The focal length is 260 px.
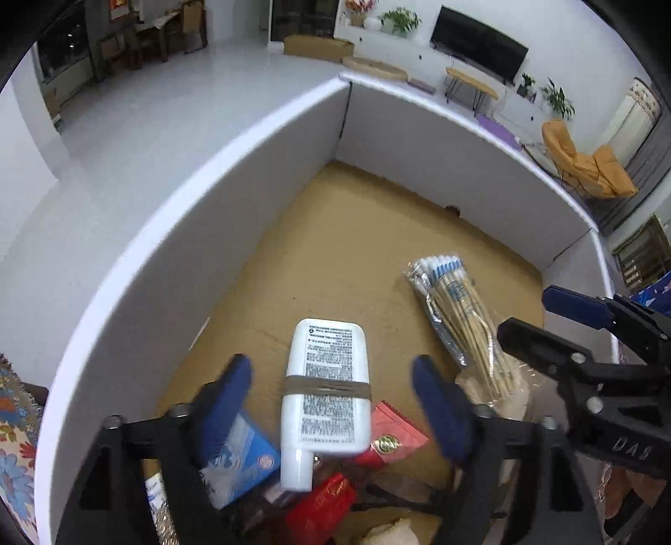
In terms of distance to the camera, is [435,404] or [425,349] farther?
[425,349]

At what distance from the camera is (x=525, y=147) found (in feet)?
4.949

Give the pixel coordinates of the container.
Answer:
(176, 234)

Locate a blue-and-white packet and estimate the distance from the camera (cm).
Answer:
[239, 461], 12.1 cm

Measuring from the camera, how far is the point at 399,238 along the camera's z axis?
0.775 feet

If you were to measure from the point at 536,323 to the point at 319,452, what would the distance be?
0.263m

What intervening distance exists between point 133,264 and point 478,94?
9.454 feet

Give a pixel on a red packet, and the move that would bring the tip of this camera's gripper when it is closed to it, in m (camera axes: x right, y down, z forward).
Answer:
(390,436), offset (0.040, 0.060, 0.014)

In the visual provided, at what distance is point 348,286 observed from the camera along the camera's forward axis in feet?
0.682

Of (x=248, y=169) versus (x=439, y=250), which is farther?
(x=439, y=250)

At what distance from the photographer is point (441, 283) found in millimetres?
196

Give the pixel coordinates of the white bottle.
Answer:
(329,394)

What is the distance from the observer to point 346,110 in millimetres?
219

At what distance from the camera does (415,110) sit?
191 millimetres

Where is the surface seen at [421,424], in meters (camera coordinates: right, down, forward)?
(0.071, 0.103, 0.168)

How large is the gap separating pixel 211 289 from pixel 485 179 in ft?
0.898

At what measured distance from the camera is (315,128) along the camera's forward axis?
0.610ft

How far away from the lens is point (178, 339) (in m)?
0.149

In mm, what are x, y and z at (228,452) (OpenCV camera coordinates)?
(-59, 96, 122)

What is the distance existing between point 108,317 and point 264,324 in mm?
116

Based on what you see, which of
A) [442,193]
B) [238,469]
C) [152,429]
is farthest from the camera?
[442,193]
